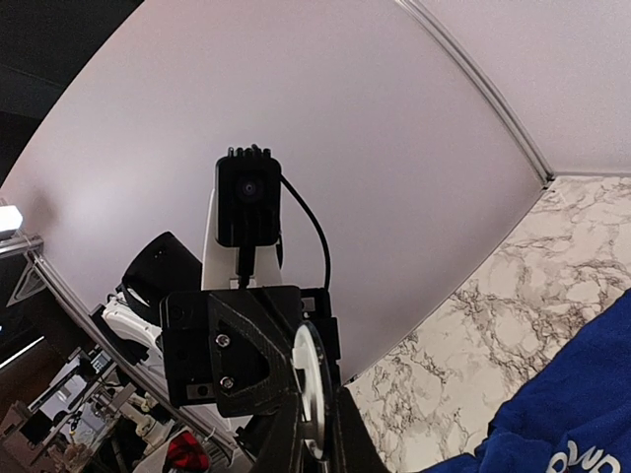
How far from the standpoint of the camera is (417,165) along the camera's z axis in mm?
669

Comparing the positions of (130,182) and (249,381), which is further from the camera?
(130,182)

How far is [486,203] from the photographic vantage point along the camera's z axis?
0.68 meters

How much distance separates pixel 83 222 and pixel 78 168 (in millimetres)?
123

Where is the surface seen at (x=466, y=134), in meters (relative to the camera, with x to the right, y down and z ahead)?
(0.347, -0.217, 0.664)

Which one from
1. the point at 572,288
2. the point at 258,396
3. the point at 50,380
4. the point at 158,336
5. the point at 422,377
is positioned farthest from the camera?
the point at 50,380

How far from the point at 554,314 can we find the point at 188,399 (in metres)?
0.45

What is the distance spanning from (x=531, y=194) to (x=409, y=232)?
332 millimetres

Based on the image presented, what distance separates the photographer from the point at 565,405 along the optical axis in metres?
0.26

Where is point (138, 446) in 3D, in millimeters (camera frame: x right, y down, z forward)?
(-1753, 2208, 2758)

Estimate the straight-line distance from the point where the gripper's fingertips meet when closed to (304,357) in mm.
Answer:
16

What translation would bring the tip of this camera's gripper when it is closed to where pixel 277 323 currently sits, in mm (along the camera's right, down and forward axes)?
(-13, -16, 40)

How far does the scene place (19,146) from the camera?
2086 millimetres

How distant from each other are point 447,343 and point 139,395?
1.18 meters

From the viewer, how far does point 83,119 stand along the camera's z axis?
635mm

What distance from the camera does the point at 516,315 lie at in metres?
0.43

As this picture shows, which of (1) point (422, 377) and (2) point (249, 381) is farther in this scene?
(1) point (422, 377)

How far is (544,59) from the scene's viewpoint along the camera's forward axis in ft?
1.44

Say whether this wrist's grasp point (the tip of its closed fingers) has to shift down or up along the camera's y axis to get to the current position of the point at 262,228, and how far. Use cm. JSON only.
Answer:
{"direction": "up", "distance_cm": 5.5}

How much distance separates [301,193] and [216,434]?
2.000ft

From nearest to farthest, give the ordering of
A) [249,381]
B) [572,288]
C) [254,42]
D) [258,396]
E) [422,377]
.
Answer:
[258,396]
[249,381]
[572,288]
[422,377]
[254,42]

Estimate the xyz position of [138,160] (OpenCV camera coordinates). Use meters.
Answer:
(-0.359, -0.157, 0.652)

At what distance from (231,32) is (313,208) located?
418 millimetres

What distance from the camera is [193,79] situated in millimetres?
634

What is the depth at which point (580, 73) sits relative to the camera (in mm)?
385

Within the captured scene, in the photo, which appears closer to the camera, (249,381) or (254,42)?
(249,381)

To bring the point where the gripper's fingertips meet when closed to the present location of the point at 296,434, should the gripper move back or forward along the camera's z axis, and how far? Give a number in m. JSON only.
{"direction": "back", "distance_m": 0.025}
